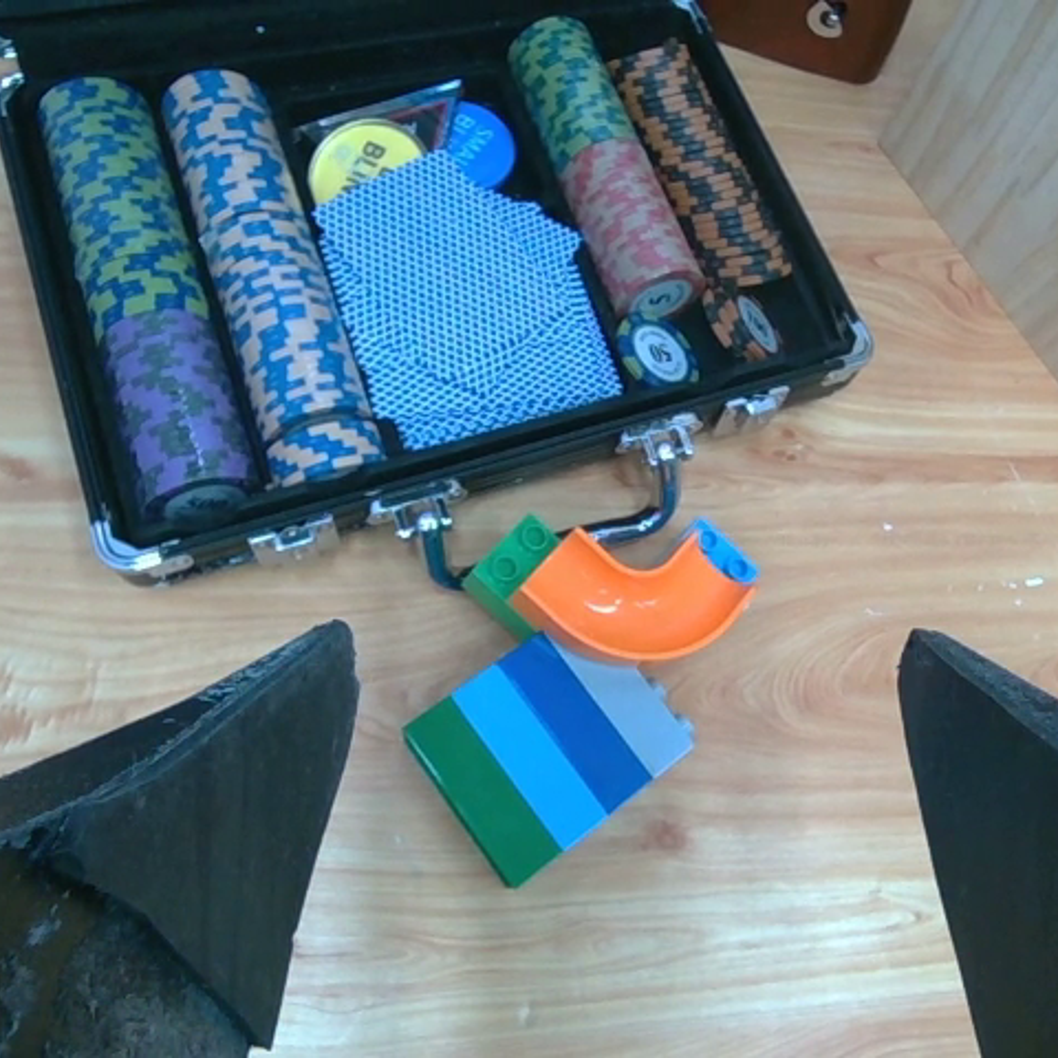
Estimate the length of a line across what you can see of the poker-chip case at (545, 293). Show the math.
Actual span ~ 30.7 cm
Edge pixels: (36, 293), (845, 293)
Span in the image = 845 - 36 = 809 px
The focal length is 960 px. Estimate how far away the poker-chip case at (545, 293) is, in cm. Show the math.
Depth = focal length * actual span / span in the image = 960 * 30.7 / 809 = 36.4 cm
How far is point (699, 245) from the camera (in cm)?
40.2
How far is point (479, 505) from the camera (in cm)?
37.5
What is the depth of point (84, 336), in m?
0.336
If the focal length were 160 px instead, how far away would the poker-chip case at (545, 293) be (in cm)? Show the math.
Depth = focal length * actual span / span in the image = 160 * 30.7 / 809 = 6.1 cm
